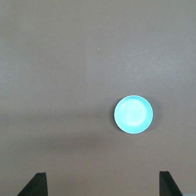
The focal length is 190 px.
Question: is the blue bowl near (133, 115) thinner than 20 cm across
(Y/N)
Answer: Y

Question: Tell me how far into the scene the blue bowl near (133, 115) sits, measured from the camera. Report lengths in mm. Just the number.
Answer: 630

